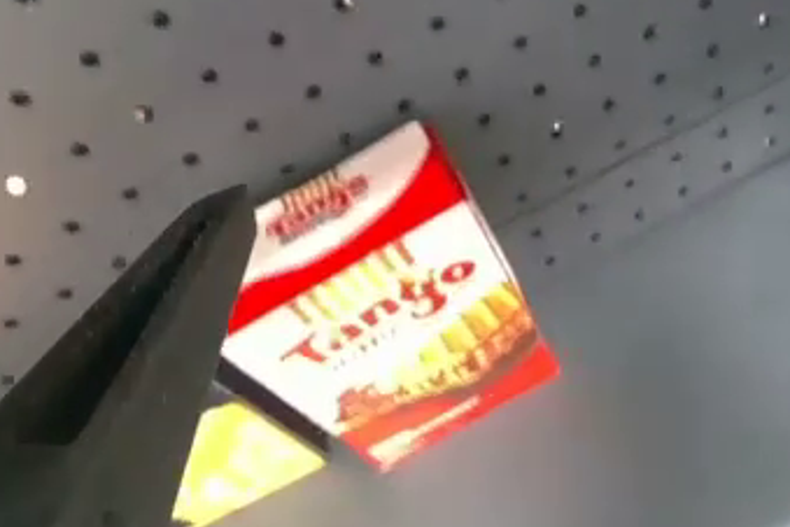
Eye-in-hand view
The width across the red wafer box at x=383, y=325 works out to 0.100 m.
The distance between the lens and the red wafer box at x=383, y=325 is 0.284 m.
